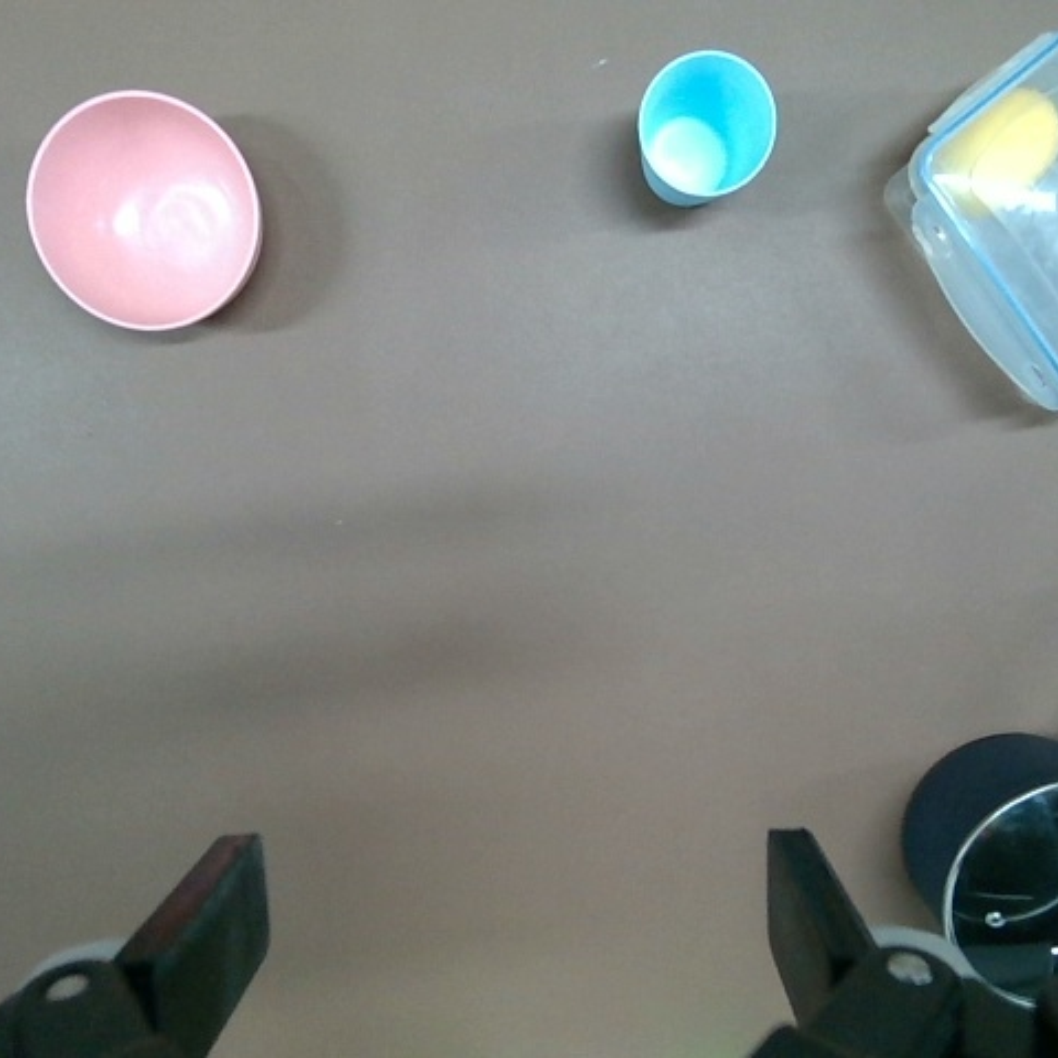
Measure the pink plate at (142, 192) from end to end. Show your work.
True size ≈ 13.6 cm
Opposite edges: (42, 260), (243, 160)
Size in the image = √((243 − 42)² + (260 − 160)²) = 225 px
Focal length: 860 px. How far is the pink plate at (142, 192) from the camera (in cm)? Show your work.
Distance from the camera = focal length × true size / size in the image = 860 × 13.6 / 225 = 52.0 cm
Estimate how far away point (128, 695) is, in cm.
60.6
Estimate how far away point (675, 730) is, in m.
0.614
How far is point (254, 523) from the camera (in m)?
0.586
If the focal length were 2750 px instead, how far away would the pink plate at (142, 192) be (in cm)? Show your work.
Distance from the camera = focal length × true size / size in the image = 2750 × 13.6 / 225 = 166.2 cm
